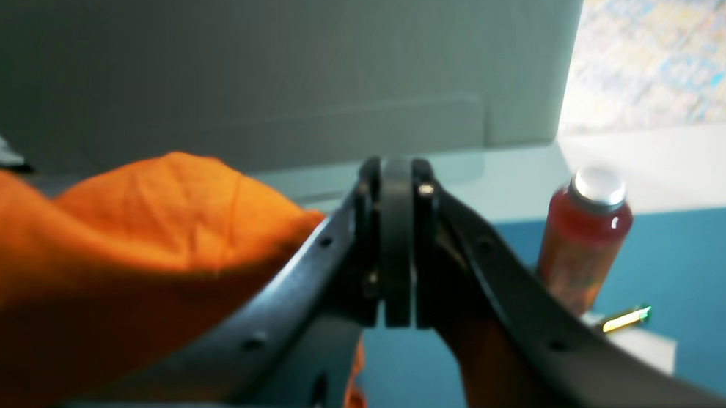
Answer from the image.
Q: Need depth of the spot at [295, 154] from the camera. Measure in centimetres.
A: 58.6
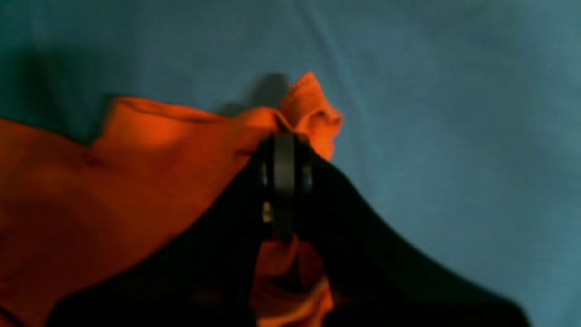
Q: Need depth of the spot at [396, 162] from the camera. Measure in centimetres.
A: 13.1
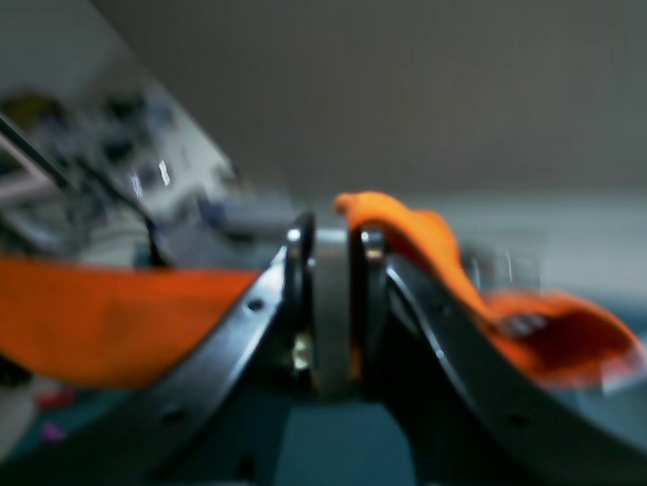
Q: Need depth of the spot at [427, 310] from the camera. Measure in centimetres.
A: 7.8
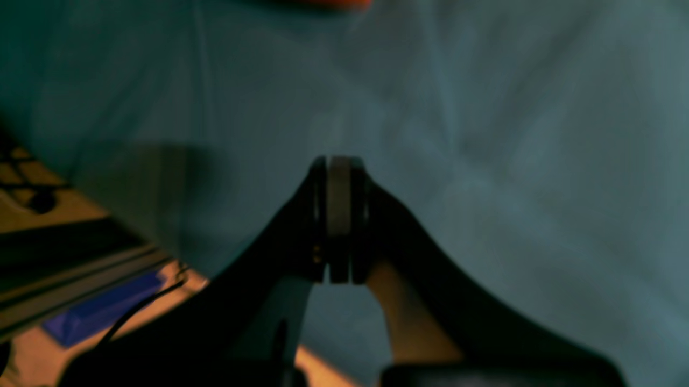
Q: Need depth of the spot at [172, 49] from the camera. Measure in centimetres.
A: 18.7
